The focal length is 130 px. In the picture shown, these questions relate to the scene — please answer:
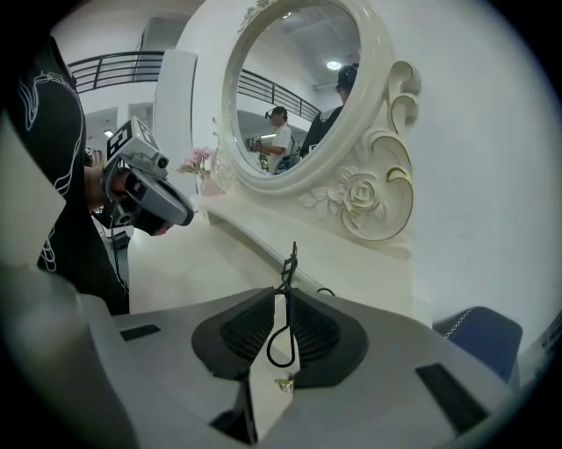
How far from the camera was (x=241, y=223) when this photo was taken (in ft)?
0.997

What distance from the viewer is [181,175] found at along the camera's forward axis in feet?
2.673

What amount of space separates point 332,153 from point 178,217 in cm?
25.1

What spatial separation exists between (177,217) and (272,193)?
232 millimetres

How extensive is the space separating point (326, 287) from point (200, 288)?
243mm

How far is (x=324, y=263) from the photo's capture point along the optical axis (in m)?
0.197

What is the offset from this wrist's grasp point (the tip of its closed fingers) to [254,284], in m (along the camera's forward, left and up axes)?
(0.151, 0.048, -0.070)

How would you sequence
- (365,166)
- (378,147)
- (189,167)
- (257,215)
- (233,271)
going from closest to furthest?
(378,147) → (365,166) → (233,271) → (257,215) → (189,167)

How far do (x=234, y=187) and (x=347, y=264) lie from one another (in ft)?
1.449

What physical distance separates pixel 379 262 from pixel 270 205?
11.57 inches

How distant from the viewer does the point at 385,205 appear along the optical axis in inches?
6.97

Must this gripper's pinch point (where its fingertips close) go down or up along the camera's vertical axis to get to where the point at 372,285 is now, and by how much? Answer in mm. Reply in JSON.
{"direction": "down", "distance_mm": 31}

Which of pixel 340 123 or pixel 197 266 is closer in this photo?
pixel 340 123

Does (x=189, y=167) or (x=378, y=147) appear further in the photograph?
(x=189, y=167)

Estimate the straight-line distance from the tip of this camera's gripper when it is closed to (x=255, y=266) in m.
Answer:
0.213

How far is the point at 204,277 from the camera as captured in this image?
0.262 m

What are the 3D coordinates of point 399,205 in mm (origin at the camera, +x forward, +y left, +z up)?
(163, -180, 29)

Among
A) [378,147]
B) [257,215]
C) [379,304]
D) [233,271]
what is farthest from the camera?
[257,215]

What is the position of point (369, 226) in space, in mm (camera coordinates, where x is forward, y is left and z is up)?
(207, -153, -3)

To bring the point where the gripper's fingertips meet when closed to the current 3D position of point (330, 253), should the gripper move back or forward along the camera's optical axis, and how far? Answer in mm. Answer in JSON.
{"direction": "forward", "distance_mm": 110}

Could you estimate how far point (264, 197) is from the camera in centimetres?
37.8

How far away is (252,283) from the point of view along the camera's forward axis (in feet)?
0.854

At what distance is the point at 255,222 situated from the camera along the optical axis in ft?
1.016

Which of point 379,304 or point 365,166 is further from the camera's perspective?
point 365,166

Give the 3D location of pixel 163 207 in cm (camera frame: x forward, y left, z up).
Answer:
(12.9, 14.2, 2.1)

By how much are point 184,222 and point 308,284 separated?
18.5 centimetres

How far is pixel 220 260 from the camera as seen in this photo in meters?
0.318
